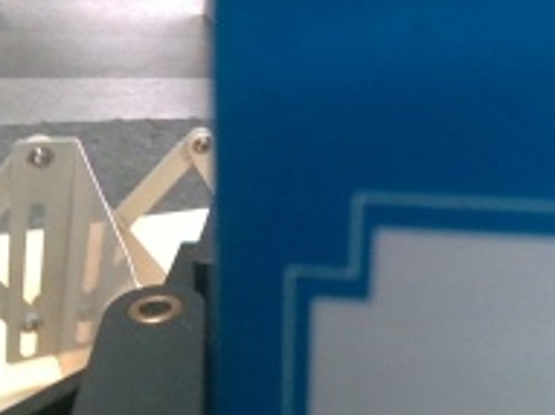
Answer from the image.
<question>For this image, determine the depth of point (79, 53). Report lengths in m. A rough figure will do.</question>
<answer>1.8 meters</answer>
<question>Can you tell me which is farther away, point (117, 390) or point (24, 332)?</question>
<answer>Point (24, 332)</answer>
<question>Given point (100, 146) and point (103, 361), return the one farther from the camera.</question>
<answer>Point (100, 146)</answer>
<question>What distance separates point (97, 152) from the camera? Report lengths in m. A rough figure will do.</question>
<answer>1.5 meters</answer>
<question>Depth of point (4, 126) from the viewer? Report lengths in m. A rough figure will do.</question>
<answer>1.5 meters</answer>
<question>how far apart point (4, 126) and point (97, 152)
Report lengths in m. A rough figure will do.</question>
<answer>0.2 meters</answer>
